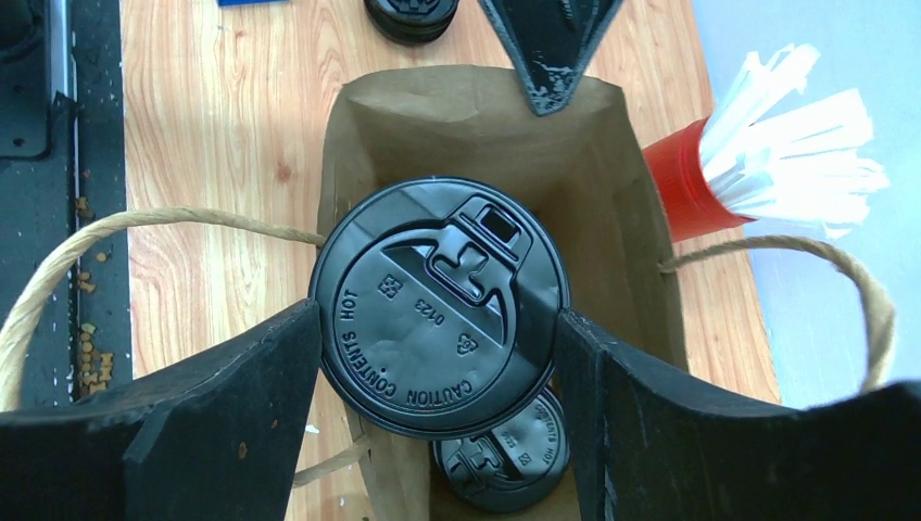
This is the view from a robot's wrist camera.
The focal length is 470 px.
1. Width of the black plastic lid at pixel 439,287 please. In centimeters, please. Round it.
8
2. Please tell me the depth of the black plastic lid at pixel 439,287 as seen from the camera. In centimeters, please. Round it.
15
